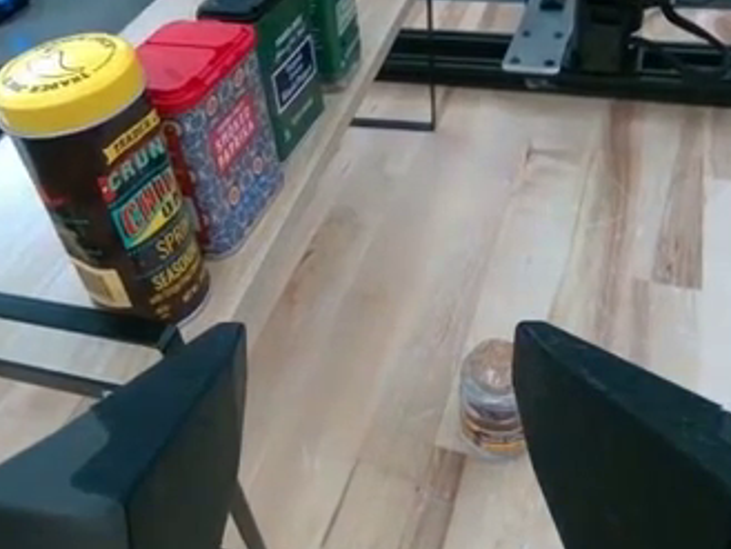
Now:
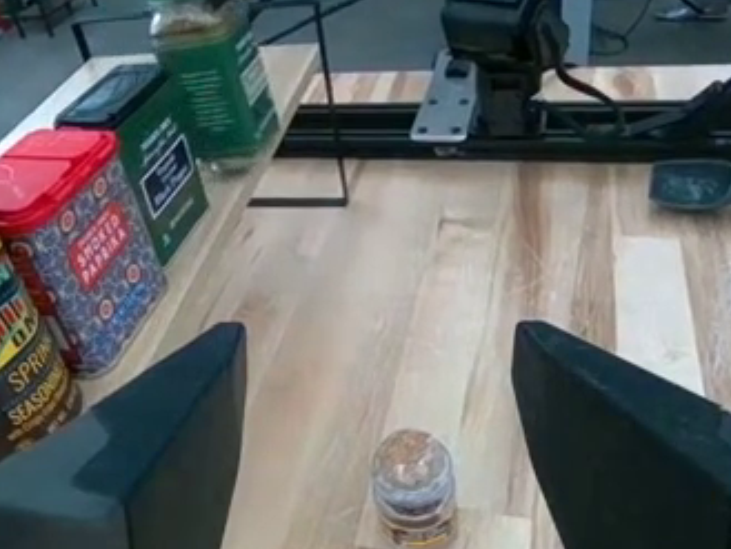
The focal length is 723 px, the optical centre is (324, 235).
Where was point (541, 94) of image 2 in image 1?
[641, 31]
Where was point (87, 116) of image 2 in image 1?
[231, 7]
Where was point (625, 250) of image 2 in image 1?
[716, 192]
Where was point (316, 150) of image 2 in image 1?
[410, 74]
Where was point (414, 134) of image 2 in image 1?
[506, 64]
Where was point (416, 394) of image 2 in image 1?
[498, 313]
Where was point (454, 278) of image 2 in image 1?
[540, 207]
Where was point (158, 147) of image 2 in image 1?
[289, 45]
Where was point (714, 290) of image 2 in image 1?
out of view
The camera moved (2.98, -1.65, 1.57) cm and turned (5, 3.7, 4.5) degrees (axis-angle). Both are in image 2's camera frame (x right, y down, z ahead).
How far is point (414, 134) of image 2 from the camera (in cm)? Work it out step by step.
Match in image 1: (506, 64)
Lens distortion: small
Without the rotation = (506, 64) rotated by (-5, -3.7, -4.5) degrees = (443, 120)
Disparity in x = 443 - 414 = 29 px
Pixels from centre = 443 - 324 = 119 px
Depth = (focal length × move right - pixels from centre × move ahead) / disparity = (723 × 2.98 - 119 × 1.57) / 29 = (2154.54 - 186.83) / 29 = 1967.71 / 29 = 67.9 cm
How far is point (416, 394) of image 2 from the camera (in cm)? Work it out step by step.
Match in image 1: (498, 313)
Lens distortion: small
Without the rotation = (498, 313) rotated by (-5, -3.7, -4.5) degrees = (459, 364)
Disparity in x = 459 - 416 = 43 px
Pixels from centre = 459 - 324 = 135 px
Depth = (focal length × move right - pixels from centre × move ahead) / disparity = (723 × 2.98 - 135 × 1.57) / 43 = (2154.54 - 211.95) / 43 = 1942.59 / 43 = 45.2 cm
